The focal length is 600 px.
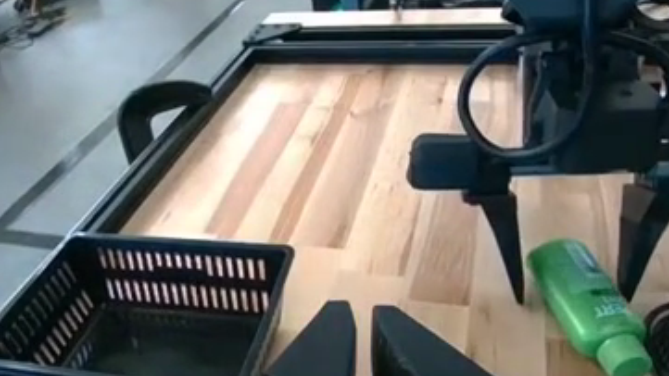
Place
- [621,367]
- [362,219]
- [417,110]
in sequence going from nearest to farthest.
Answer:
1. [621,367]
2. [362,219]
3. [417,110]

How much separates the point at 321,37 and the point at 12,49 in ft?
11.152

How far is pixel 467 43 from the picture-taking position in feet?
2.298

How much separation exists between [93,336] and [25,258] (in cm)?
164.3

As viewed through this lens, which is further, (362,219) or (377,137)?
(377,137)

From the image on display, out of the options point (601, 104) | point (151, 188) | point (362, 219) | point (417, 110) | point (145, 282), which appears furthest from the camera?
point (417, 110)

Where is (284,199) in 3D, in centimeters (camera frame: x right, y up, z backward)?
(-4.2, -1.0, -50.0)

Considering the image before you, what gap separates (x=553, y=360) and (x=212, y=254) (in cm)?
20.9

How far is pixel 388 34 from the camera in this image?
75.5 centimetres

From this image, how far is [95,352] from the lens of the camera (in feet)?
1.214

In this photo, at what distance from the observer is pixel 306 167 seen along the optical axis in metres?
0.539

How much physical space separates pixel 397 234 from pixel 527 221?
0.095m

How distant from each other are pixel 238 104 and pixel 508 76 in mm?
289

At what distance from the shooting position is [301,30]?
2.573ft

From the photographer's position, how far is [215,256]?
36.8cm

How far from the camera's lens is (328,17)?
33.11 inches

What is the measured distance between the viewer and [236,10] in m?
3.595

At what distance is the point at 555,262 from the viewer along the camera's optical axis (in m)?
0.369

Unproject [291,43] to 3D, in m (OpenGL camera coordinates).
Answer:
(-0.053, 0.175, -0.748)

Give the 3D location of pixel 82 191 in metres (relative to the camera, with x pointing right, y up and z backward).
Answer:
(-0.903, -0.014, -2.109)

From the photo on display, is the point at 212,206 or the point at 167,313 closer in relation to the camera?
the point at 167,313

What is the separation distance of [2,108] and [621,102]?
309.9cm

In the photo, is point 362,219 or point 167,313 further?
point 362,219
